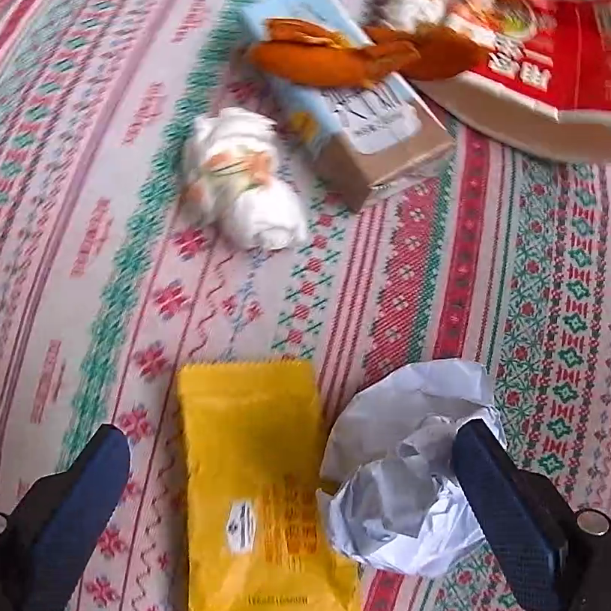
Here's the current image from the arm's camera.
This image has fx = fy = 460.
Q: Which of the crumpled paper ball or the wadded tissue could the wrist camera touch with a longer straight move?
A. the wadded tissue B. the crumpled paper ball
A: A
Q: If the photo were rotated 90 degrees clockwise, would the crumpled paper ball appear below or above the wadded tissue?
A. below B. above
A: A
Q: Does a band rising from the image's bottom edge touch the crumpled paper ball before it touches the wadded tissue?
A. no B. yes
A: B
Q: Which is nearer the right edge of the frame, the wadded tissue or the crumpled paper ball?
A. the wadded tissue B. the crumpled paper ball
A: B
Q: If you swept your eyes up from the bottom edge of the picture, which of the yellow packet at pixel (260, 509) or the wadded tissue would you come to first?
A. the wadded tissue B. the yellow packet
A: B
